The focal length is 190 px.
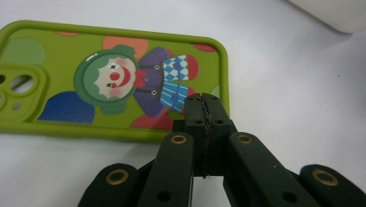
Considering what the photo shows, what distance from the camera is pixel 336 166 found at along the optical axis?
122 mm

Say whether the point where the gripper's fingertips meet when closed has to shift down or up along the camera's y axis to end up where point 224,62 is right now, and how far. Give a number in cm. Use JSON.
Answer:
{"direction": "up", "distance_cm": 3.7}

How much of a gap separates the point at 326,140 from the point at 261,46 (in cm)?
8.4

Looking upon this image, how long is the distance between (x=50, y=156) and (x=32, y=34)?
0.277 ft

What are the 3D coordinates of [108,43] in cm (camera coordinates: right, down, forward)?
(-5.2, -4.2, 13.0)

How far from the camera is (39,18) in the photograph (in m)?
0.14

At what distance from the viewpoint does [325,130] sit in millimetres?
130

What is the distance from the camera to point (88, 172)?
108 millimetres

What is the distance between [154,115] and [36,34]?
0.10m

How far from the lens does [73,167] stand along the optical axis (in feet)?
0.36

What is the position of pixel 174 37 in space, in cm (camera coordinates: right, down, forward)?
(-0.7, -4.8, 13.7)

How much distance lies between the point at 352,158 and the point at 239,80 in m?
0.09

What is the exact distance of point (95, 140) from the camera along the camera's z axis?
0.12 metres

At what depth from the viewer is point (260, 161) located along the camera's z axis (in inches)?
2.12

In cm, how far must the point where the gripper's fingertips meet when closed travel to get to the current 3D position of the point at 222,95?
2.5

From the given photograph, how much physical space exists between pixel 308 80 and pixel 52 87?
0.592 feet

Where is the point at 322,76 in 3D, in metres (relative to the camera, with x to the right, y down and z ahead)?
(0.111, -0.022, 0.147)

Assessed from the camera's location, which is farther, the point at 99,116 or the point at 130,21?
the point at 130,21

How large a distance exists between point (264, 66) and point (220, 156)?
103 mm

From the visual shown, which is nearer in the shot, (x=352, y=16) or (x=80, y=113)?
(x=80, y=113)

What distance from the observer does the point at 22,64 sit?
4.64 inches

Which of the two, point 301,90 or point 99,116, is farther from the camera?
point 301,90

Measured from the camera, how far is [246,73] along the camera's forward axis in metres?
0.14

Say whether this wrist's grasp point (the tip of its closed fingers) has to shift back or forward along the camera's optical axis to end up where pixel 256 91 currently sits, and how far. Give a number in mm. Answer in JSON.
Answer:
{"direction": "forward", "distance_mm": 24}

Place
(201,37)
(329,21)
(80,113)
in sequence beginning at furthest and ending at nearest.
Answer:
(329,21)
(201,37)
(80,113)

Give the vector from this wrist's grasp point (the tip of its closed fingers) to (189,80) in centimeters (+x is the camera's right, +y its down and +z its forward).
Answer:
(-0.5, -2.3, 1.4)

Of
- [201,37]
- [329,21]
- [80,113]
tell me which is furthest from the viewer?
[329,21]
